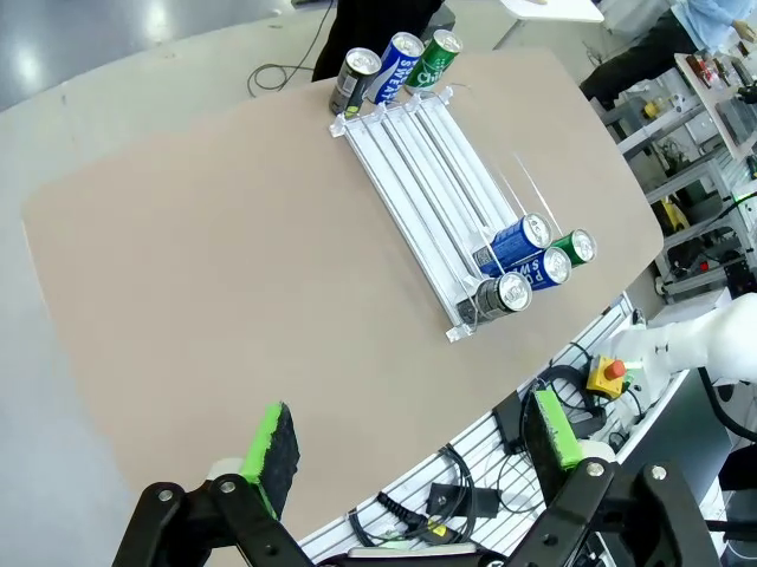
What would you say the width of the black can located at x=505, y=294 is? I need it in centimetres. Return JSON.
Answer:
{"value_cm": 5.2}
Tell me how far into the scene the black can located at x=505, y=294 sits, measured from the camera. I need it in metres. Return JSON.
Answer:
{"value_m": 0.527}
